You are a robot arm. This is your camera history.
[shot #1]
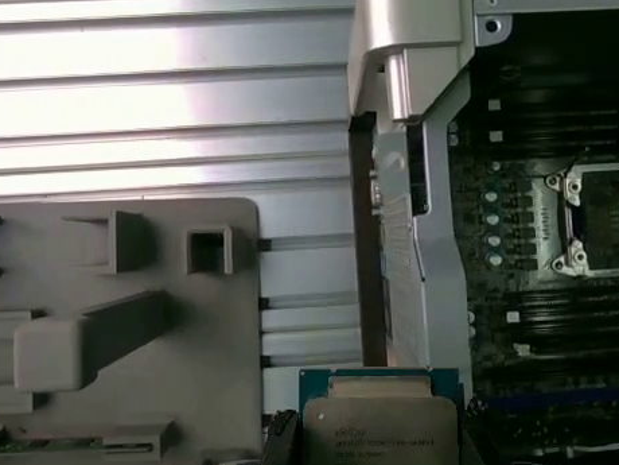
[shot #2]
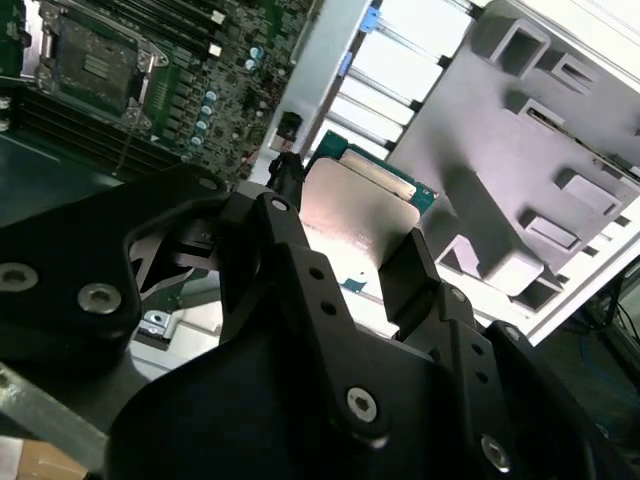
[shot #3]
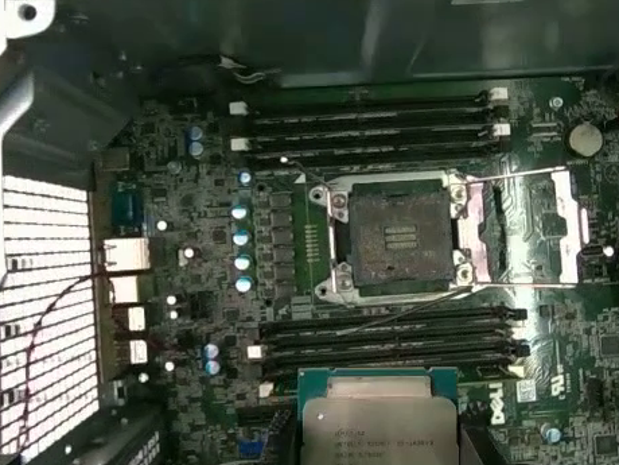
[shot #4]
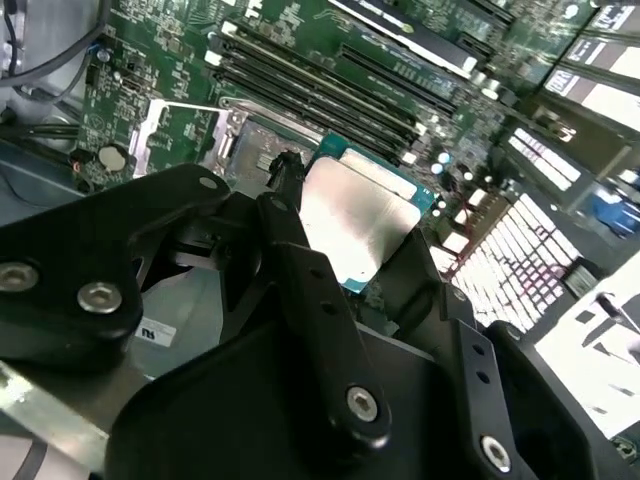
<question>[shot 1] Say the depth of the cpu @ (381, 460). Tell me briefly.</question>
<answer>Estimated at 14.5 centimetres.</answer>
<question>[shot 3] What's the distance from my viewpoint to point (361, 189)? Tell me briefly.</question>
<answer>Its depth is about 31.2 centimetres.</answer>
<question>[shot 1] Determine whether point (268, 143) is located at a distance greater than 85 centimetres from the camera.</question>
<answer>no</answer>
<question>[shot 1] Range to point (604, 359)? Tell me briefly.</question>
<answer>Somewhere near 34.1 centimetres.</answer>
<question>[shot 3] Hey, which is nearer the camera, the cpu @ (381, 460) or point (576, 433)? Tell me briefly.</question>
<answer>The cpu @ (381, 460), it seems.</answer>
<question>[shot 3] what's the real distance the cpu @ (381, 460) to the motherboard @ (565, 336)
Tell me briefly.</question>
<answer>Just about 20.9 centimetres.</answer>
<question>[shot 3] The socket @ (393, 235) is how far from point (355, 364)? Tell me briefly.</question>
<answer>Best guess: 7.7 centimetres.</answer>
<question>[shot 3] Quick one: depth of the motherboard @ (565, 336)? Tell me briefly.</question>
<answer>It's about 30.7 centimetres away.</answer>
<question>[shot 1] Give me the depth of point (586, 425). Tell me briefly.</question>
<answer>Point (586, 425) sits about 29.5 centimetres away.</answer>
